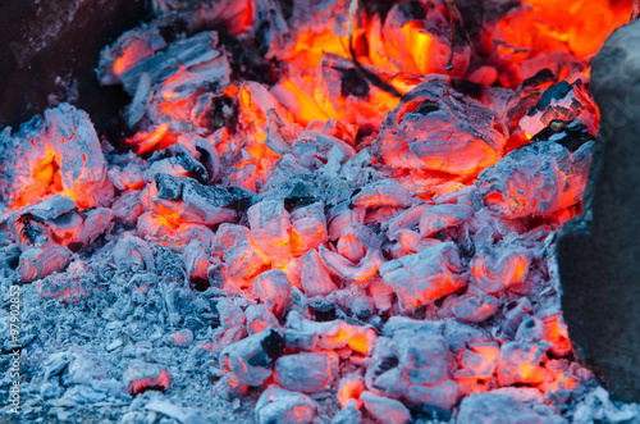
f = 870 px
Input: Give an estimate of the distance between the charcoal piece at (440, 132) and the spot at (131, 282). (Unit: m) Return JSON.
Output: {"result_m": 0.199}
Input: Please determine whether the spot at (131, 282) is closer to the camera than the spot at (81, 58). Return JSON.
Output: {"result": true}
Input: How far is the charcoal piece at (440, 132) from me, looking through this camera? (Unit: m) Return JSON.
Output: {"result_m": 0.516}
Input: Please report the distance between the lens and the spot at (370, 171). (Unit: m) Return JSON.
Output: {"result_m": 0.529}
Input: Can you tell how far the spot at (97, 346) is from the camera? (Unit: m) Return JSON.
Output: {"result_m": 0.457}
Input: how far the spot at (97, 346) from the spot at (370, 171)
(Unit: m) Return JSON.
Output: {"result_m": 0.190}
